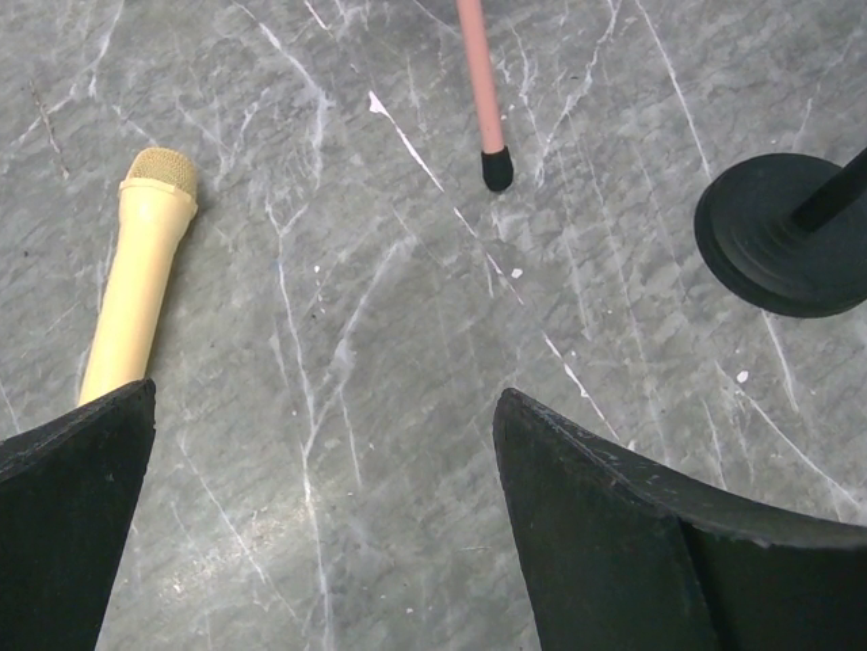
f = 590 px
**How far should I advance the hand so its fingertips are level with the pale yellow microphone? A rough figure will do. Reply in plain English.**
The forward offset of the pale yellow microphone from the gripper's fingertips along the gripper's axis is 214 millimeters.

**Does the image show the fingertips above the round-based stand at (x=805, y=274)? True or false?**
False.

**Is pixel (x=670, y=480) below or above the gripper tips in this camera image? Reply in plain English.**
In the camera image, pixel (x=670, y=480) is below the gripper tips.

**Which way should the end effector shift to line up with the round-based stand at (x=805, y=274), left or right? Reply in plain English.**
Relative to the gripper, the round-based stand at (x=805, y=274) is on the right.

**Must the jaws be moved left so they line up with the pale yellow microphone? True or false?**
true

